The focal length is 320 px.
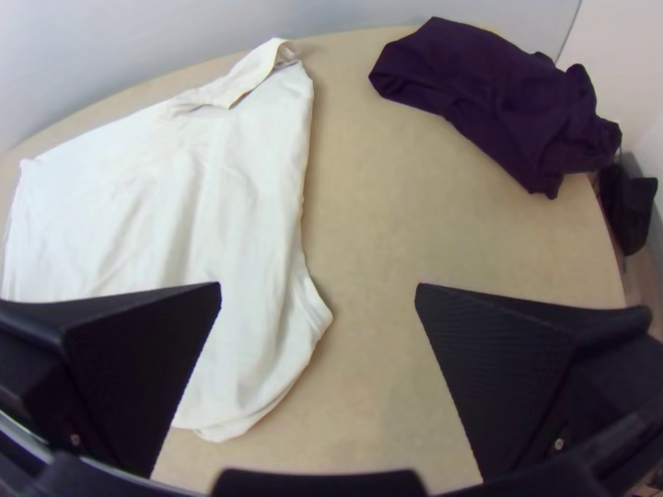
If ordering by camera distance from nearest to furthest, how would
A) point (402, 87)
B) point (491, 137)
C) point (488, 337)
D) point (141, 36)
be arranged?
1. point (488, 337)
2. point (491, 137)
3. point (402, 87)
4. point (141, 36)

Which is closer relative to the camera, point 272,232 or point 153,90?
point 272,232

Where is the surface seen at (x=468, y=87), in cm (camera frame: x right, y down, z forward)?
(15.4, -17.3, 29.4)

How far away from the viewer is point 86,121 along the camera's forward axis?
417 millimetres

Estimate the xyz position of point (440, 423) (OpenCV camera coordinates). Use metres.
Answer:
(0.097, 0.159, 0.240)

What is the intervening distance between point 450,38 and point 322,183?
0.773 ft

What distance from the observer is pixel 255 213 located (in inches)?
12.03

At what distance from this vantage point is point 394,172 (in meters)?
0.316

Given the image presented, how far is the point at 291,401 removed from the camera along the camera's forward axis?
26.1 cm

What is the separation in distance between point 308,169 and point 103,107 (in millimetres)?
432

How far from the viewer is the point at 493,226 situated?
28.7 cm

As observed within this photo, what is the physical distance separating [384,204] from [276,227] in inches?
4.21

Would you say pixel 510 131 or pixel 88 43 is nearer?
pixel 510 131

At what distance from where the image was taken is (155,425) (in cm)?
6.3

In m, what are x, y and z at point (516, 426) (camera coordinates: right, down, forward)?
(0.043, 0.043, 0.056)

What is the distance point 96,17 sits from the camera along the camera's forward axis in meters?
0.294

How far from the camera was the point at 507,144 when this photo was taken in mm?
265

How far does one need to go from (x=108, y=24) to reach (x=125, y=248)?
1.249 ft

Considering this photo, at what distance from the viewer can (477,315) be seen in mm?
75

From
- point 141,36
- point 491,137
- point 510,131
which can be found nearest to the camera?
point 510,131

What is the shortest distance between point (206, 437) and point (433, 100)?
0.430 metres

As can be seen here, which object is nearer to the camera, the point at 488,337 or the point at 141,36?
the point at 488,337

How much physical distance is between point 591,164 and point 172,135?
0.511 meters
